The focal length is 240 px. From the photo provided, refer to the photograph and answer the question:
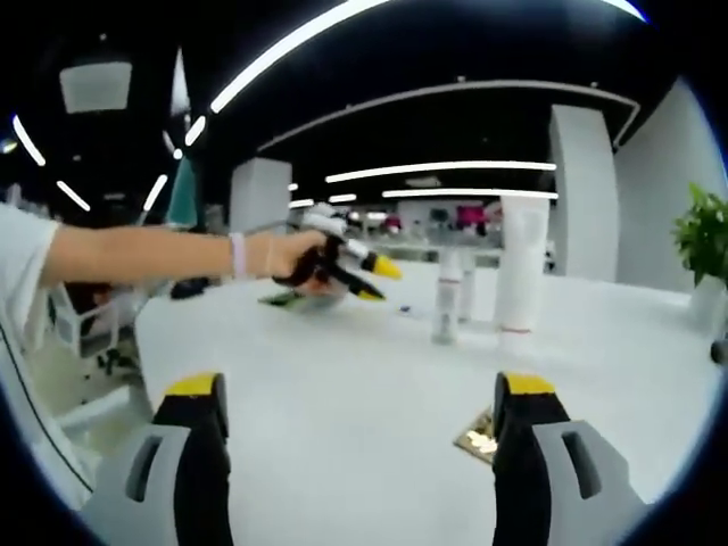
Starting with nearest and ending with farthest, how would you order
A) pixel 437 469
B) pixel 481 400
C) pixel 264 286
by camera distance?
pixel 437 469
pixel 481 400
pixel 264 286

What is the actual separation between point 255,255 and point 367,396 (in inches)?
9.85

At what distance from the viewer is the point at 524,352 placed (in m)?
0.234

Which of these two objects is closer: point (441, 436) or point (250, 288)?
point (441, 436)

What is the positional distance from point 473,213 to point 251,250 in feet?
15.943

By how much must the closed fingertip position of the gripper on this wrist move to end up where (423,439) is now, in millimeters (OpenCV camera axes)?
(32, 64, 9)

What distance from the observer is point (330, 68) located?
203.8 centimetres

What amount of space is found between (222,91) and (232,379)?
3.039m

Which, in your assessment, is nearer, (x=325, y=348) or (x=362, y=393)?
(x=362, y=393)

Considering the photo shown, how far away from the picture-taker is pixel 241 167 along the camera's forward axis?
152.44 inches

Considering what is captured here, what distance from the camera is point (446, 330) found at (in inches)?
11.21

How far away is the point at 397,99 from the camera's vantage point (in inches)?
93.56

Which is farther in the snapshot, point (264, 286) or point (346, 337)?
point (264, 286)

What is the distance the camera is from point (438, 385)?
20.5 cm

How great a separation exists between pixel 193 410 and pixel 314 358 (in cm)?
20.0

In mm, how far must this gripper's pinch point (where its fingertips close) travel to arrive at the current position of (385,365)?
127

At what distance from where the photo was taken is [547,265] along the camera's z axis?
228.6 cm

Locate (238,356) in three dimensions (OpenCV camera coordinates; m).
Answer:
(-0.145, 0.100, 0.244)

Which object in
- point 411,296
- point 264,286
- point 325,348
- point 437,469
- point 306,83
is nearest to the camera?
point 437,469

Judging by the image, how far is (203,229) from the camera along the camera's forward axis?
83.6 cm

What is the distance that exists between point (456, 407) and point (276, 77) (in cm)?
338.4

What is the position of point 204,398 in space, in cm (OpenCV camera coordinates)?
(-6.4, 5.1, 7.2)

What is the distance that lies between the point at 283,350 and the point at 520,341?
11.03 inches

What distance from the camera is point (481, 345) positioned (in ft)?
0.920

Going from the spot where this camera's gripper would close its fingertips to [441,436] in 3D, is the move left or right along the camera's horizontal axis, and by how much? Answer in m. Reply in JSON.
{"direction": "right", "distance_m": 0.046}

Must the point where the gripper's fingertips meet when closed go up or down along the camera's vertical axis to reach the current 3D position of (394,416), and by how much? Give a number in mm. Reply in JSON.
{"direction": "down", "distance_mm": 59}

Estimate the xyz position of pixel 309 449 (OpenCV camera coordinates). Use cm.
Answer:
(-3.5, 12.0, 12.7)
